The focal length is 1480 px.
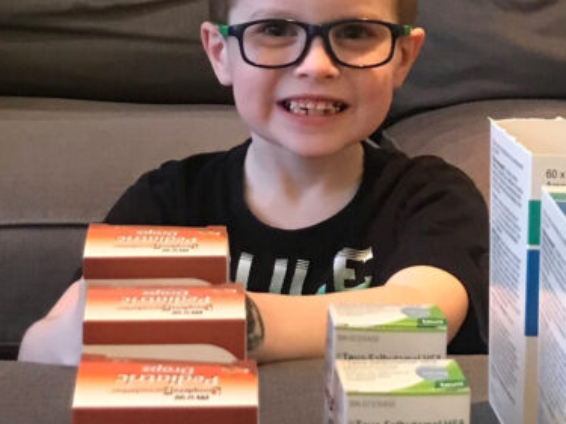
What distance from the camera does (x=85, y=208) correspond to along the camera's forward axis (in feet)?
5.85

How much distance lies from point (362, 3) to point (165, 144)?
643 mm

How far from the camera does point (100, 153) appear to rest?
6.32ft

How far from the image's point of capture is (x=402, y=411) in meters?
0.82

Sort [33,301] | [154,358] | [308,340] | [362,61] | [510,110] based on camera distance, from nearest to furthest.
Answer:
[154,358] < [308,340] < [362,61] < [33,301] < [510,110]

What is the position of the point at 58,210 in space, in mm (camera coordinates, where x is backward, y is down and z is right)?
(-1781, -2, -272)

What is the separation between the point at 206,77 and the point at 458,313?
111cm

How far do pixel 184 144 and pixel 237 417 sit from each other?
1311mm

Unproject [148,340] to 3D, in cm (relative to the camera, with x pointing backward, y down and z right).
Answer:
(-82, 7, -8)

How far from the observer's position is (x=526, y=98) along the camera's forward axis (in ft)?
7.48

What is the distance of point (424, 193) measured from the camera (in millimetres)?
1489

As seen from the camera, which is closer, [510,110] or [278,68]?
[278,68]

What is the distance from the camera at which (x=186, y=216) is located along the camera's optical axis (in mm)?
1516

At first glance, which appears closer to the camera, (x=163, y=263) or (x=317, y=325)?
(x=163, y=263)

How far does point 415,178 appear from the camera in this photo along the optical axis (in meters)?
1.51

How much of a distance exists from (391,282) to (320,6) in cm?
27

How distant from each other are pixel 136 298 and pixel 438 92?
1.47 meters

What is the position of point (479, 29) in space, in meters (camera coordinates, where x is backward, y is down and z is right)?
(-2.27, -0.28, 0.30)

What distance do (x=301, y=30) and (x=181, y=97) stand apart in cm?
100

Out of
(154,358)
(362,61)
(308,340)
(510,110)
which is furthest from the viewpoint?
(510,110)

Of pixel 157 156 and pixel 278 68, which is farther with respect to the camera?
pixel 157 156

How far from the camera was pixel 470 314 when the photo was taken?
1.67m

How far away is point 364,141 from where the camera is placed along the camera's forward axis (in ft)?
5.21
